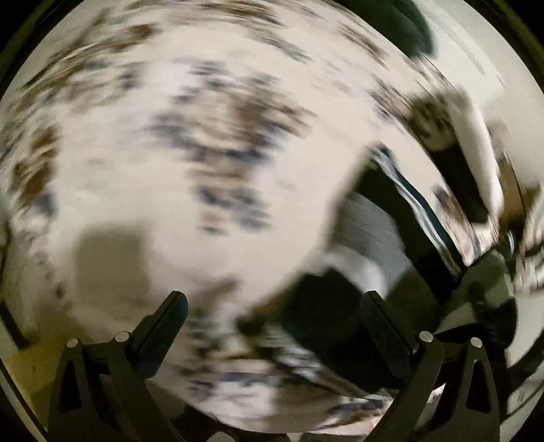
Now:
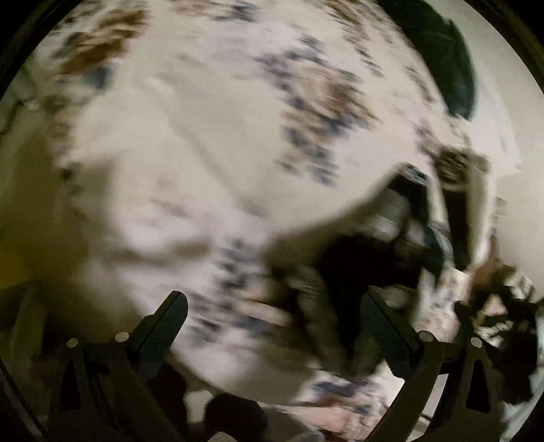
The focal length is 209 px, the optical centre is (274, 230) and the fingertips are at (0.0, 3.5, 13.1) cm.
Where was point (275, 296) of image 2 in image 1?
[251, 350]
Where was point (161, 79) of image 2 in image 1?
[84, 189]
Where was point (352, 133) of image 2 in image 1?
[277, 151]
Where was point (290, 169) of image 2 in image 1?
[214, 231]
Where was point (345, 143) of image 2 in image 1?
[271, 168]
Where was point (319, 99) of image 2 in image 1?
[225, 133]
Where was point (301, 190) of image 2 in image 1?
[234, 248]
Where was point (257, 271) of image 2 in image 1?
[225, 332]
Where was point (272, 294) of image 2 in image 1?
[248, 349]
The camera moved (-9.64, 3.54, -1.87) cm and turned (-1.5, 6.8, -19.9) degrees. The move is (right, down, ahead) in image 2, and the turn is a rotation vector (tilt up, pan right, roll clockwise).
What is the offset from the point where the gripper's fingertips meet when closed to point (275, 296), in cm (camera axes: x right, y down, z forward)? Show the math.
In image 1: (251, 350)
Lens distortion: too large to triangulate
Estimated depth ≈ 21.4 cm
Right of the camera ≈ 0.1 cm
Down from the camera ≈ 7.0 cm
From the fingertips = (right, down, depth) − fingertips = (0.1, 7.0, 21.4) − (0.0, 3.5, 13.1) = (0.1, 3.5, 8.3) cm
Would the fingertips close on that exact spot? no
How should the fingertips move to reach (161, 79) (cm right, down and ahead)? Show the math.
In image 1: (84, 189)
Lens distortion: too large to triangulate
Estimated depth ≈ 16.2 cm
Right of the camera ≈ -12.7 cm
Down from the camera ≈ -17.0 cm
From the fingertips = (right, down, depth) − fingertips = (-12.7, -17.0, 16.2) − (0.0, 3.5, 13.1) = (-12.7, -20.5, 3.1) cm
Would the fingertips close on that exact spot? no
